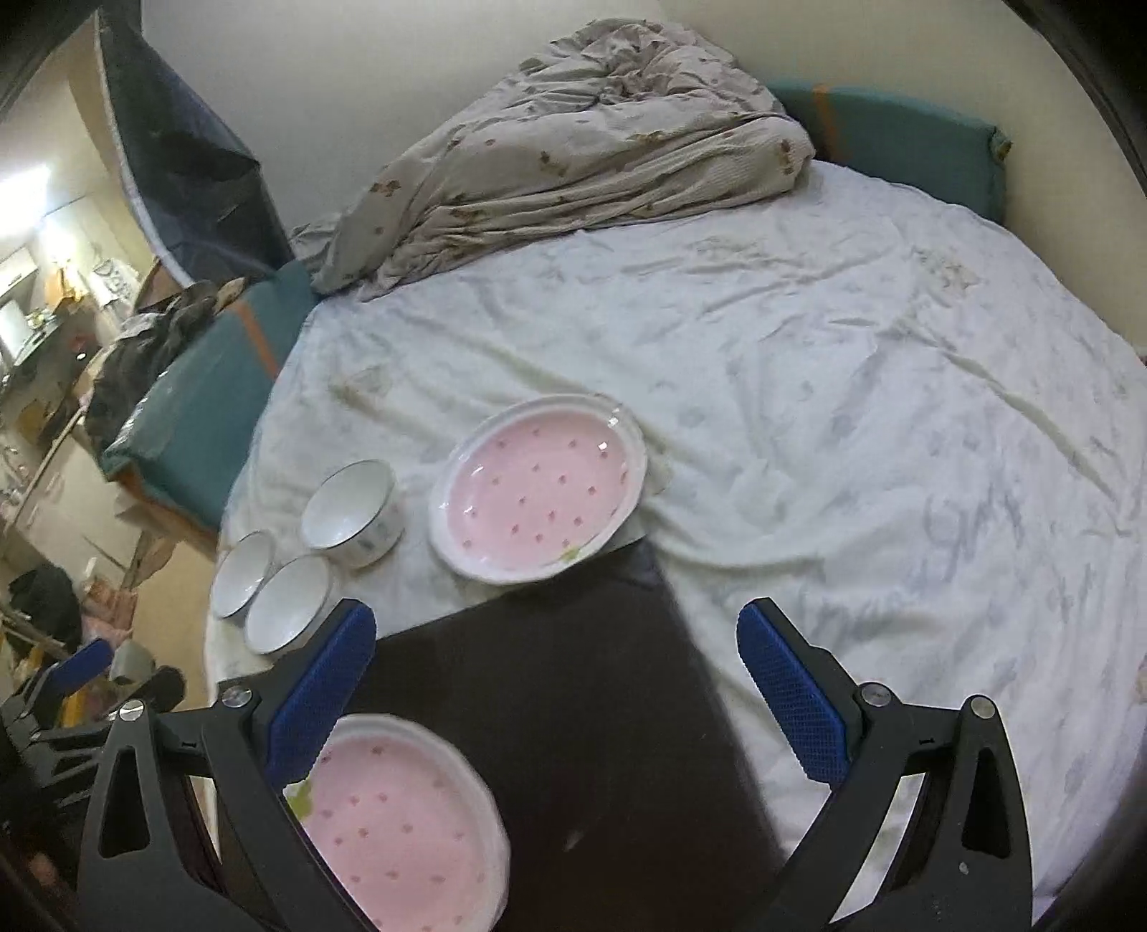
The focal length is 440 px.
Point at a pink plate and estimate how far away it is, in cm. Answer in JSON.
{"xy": [543, 483], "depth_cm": 39.8}
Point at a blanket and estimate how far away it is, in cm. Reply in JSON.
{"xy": [631, 121], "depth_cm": 68.4}
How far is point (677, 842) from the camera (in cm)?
18.4
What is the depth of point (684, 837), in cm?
18.4
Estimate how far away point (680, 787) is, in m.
0.21
